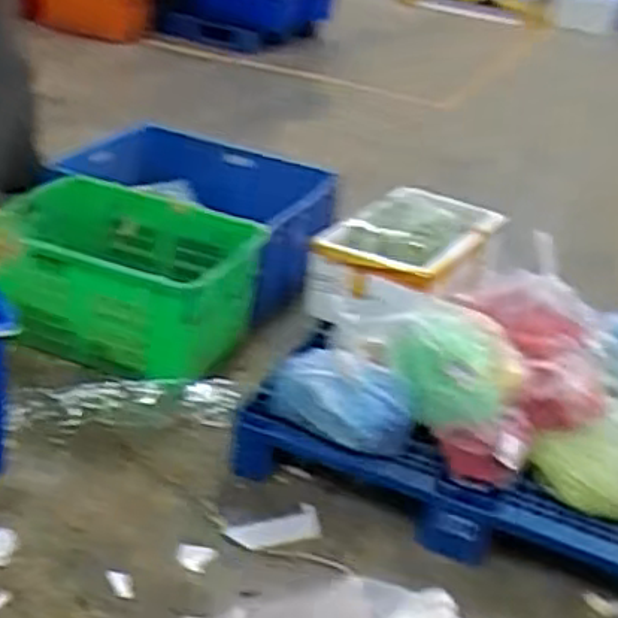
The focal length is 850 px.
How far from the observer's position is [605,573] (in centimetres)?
179.5

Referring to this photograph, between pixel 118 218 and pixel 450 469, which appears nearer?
pixel 450 469

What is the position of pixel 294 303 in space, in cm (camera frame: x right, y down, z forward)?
(-4.1, -1.5, 243.9)

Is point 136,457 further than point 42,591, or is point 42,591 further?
point 136,457

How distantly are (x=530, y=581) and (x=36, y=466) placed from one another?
119.2cm

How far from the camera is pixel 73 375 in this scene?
7.399 ft

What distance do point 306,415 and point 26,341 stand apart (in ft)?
3.323

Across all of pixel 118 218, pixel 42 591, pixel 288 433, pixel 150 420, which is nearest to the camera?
pixel 42 591

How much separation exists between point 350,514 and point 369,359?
1.238ft

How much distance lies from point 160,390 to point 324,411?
570mm

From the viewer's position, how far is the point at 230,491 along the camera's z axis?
81.93 inches

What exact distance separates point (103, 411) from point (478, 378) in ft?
3.220

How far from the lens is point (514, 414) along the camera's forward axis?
184.5 centimetres

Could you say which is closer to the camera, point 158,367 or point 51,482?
point 51,482

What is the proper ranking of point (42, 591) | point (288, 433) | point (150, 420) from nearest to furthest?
point (42, 591) < point (288, 433) < point (150, 420)

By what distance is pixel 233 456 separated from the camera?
6.952ft

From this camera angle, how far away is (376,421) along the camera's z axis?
6.217 ft

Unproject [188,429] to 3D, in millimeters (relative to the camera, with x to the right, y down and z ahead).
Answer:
(-309, 309, 2185)

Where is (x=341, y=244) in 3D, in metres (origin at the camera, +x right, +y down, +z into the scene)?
(0.088, -0.178, 2.338)

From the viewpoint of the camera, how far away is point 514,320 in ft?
6.707

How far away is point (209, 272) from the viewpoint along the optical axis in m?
2.528

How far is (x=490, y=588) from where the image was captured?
1.879 metres

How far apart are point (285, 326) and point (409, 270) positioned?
0.411 m
